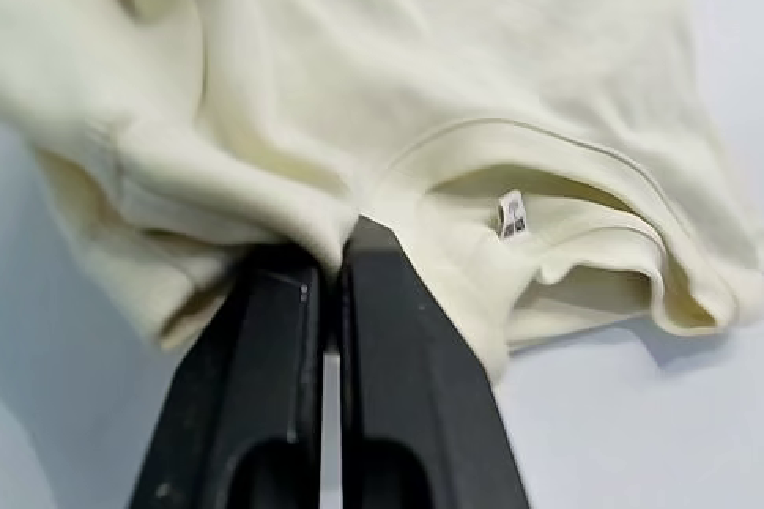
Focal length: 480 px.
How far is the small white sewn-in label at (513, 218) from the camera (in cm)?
15.7
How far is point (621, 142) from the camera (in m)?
0.195
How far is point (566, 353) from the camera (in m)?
0.158
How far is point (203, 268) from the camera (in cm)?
7.8
